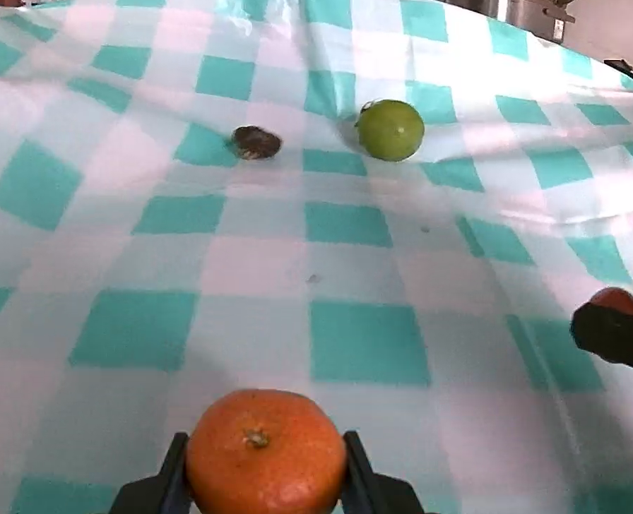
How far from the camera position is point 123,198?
0.982 feet

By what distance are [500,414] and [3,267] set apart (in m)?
0.292

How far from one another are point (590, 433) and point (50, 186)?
0.364 metres

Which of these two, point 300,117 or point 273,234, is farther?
point 300,117

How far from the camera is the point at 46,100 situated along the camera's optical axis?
0.855 feet

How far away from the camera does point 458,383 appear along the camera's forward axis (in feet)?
0.627

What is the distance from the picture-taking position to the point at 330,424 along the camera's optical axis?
0.341ft

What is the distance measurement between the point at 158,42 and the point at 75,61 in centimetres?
9.7

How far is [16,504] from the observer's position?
11.3 cm

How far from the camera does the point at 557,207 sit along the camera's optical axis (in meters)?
0.363

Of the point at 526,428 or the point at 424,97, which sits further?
the point at 424,97

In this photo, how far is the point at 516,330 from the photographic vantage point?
8.99 inches

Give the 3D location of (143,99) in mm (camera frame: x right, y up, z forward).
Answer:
(-149, 148, 356)

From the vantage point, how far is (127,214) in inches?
11.19

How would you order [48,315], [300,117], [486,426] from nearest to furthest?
[486,426]
[48,315]
[300,117]

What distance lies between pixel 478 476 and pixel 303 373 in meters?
0.088

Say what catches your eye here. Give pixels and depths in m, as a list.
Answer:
- green round fruit (389,130): 0.384 m
- tablecloth (128,267): 0.236 m

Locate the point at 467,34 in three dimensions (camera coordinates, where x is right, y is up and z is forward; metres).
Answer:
(0.183, 0.273, 0.455)
